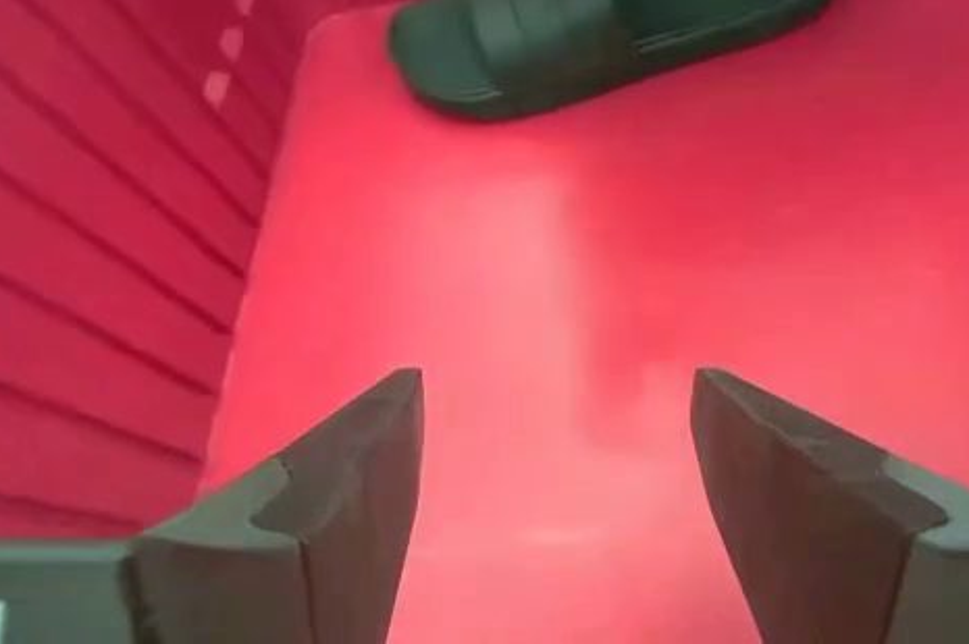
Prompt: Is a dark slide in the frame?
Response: yes

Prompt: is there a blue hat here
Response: no

